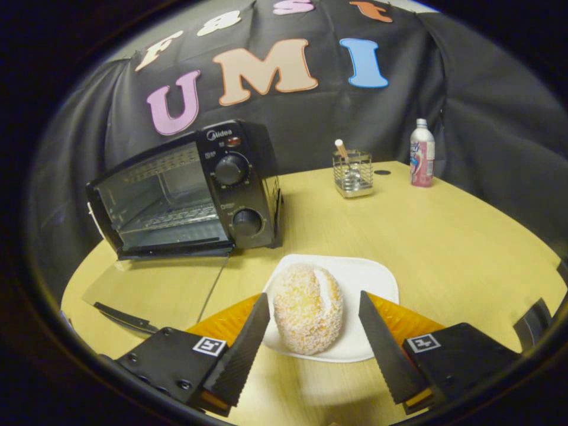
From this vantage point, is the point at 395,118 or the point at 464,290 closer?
the point at 464,290

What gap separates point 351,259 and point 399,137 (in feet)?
2.19

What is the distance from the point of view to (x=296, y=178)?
0.61 meters

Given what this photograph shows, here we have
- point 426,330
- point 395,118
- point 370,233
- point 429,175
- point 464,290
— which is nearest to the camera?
point 426,330

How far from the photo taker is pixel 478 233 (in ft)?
0.65

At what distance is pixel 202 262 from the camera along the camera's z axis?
0.912 feet

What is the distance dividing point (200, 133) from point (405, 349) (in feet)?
0.90

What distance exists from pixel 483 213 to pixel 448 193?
122 millimetres

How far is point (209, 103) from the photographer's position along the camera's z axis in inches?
23.37

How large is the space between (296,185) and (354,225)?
27.6cm

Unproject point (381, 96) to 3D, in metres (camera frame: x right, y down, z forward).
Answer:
(0.335, -0.512, 0.531)

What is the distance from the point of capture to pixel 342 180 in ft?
1.34

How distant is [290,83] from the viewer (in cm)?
54.5

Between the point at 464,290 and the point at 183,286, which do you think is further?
the point at 183,286

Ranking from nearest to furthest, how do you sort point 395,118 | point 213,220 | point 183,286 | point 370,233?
point 183,286, point 370,233, point 213,220, point 395,118

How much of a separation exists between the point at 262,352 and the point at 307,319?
73 millimetres

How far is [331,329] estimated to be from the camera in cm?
11.8

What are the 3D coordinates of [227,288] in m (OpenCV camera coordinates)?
(-0.076, 0.108, 0.223)

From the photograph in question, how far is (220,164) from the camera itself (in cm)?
20.5

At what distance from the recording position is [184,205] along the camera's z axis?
1.464 feet

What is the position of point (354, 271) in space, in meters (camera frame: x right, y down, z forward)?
(0.079, 0.077, 0.203)

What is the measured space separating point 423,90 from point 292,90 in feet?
1.76

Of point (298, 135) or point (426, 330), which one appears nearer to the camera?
point (426, 330)
